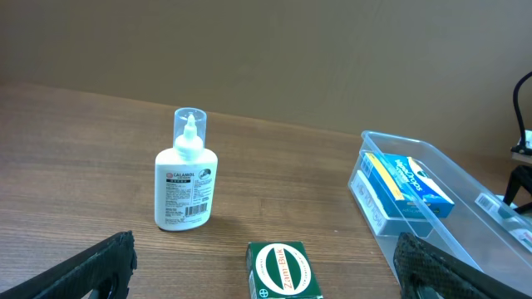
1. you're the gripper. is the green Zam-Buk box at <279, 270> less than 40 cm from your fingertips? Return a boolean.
true
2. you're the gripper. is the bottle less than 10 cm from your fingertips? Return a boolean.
false
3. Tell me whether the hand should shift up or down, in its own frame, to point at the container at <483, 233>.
down
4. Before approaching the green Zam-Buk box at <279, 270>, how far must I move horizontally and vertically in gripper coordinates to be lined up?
right 1.4 cm; down 14.8 cm
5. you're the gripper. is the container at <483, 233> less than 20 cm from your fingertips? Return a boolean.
false
